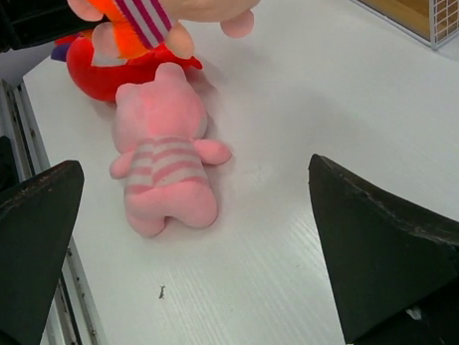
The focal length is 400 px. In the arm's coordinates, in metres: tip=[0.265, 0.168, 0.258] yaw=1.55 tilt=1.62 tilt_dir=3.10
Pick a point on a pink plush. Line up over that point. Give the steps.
Pink plush: pixel (160, 123)
Spot straight below the gripper: (319, 327)
Error right in the image: about -0.118 m
Error up in the image: about 0.198 m
Image right, in the arm's axes = (cos(yaw), sin(yaw)) = (cos(1.55), sin(1.55)) = (0.021, 1.000)
Image up, in the arm's axes = (-sin(yaw), cos(yaw)) = (-1.000, 0.021)
Move = error right * image right + error up * image up = -0.118 * (0.021, 1.000) + 0.198 * (-1.000, 0.021) = (-0.200, -0.114) m
Target = tip + move = (0.265, 0.168) + (-0.200, -0.114) = (0.065, 0.054) m
Length of the move = sqrt((-0.200)^2 + (-0.114)^2) = 0.230 m
Already lined up (within 0.02 m)? 0.230 >= 0.02, so no
